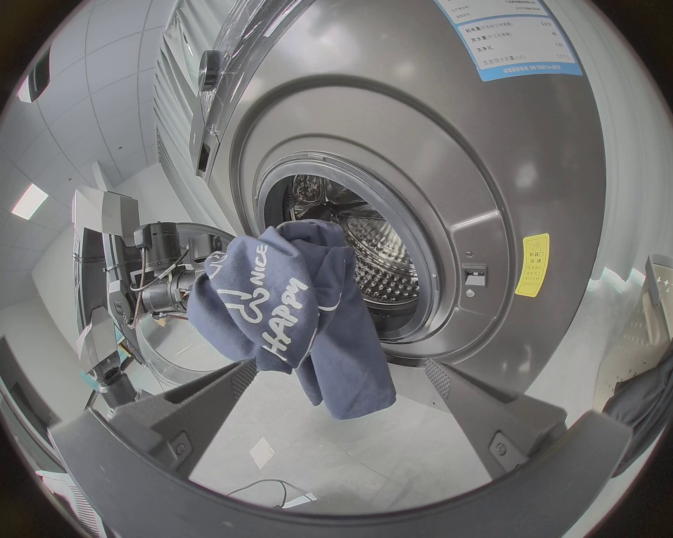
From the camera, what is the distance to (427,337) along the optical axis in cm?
21.8

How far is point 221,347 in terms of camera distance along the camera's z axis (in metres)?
0.117

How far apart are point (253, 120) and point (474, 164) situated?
220 millimetres

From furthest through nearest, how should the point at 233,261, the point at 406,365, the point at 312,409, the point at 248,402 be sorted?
the point at 248,402, the point at 312,409, the point at 406,365, the point at 233,261

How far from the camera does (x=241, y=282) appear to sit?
0.123 meters

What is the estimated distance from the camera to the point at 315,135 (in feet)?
0.461

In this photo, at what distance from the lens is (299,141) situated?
0.507ft

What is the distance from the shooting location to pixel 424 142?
9.5 centimetres

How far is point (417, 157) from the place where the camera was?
0.106 metres

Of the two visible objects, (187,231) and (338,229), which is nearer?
(338,229)

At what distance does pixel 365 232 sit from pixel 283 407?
69.4cm

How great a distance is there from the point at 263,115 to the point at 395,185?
159 millimetres

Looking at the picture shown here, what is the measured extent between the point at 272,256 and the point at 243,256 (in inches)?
1.03

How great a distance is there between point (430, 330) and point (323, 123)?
0.249 meters

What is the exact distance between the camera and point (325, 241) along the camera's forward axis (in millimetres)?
213

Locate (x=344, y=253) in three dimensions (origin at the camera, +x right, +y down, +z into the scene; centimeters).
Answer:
(0.8, -1.7, 19.3)

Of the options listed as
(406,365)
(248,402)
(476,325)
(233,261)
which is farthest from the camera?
(248,402)

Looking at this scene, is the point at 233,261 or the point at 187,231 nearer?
the point at 233,261

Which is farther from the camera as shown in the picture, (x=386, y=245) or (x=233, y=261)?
(x=386, y=245)

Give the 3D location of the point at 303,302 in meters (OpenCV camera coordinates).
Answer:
(-0.023, 0.023, 0.120)

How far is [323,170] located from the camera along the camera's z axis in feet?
0.518

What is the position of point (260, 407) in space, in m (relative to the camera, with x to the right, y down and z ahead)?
(-0.305, 0.553, 0.584)

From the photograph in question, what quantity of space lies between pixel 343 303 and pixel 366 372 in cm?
8.9
